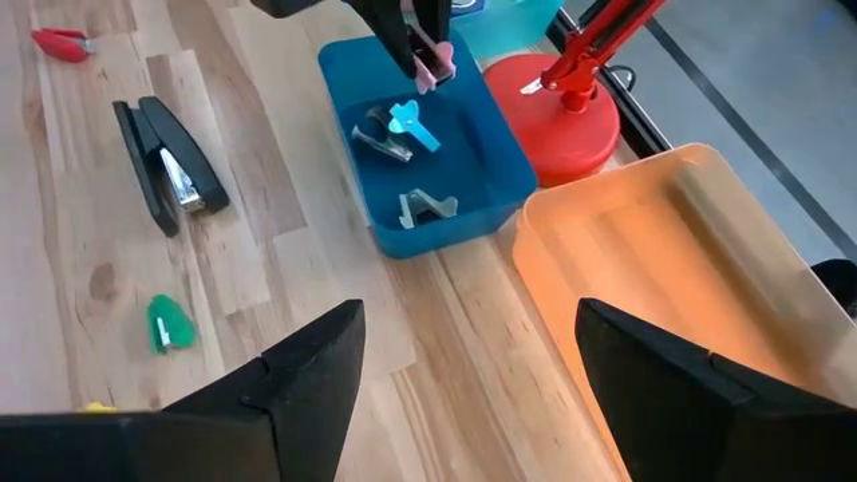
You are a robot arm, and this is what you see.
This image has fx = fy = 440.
Side offset from my fingertips to the black stapler at (168, 158)?
Answer: 22.7 centimetres to the left
teleop check: sideways distance from claw to the orange tray at (652, 238)?
Answer: 18.1 centimetres to the right
am I lined up on the blue bin at (477, 172) to within 2.4 centimetres
(yes/no)
Answer: No
